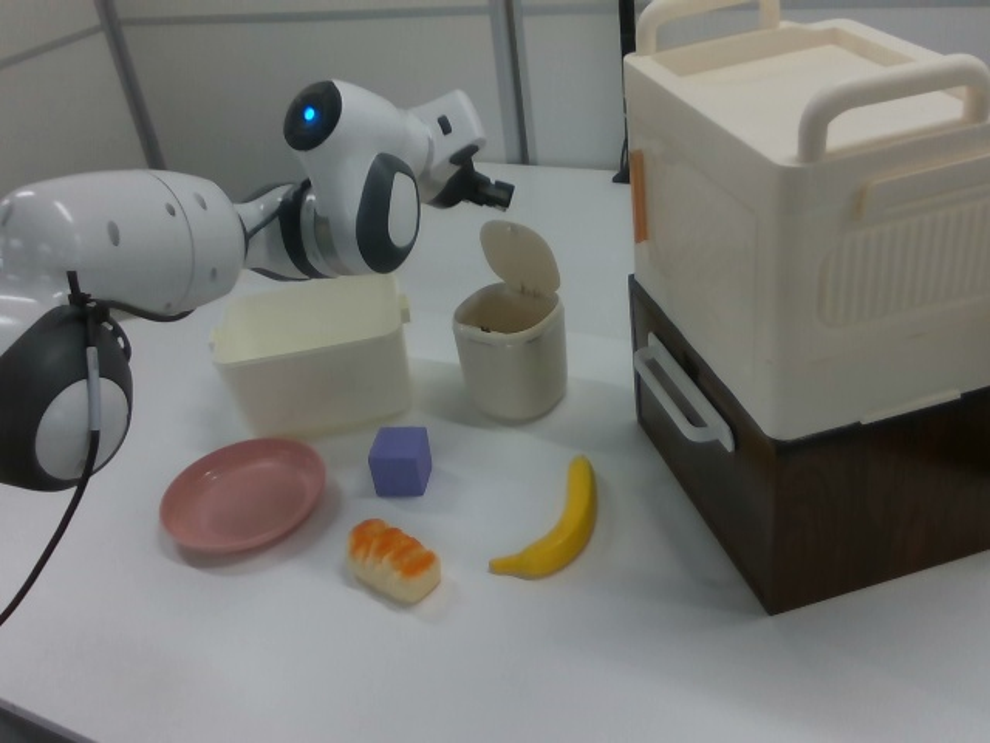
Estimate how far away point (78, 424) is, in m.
0.57
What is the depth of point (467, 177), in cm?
103.3
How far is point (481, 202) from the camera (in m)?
1.11
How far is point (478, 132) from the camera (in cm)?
95.6
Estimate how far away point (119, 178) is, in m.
0.66
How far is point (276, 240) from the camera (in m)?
0.92
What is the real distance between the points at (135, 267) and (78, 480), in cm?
15.0
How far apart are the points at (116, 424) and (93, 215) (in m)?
0.14
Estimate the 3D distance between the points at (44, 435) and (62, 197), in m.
0.17
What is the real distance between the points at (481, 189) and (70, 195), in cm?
52.2
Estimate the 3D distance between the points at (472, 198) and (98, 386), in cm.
58.8
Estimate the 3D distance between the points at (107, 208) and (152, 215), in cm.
3.2
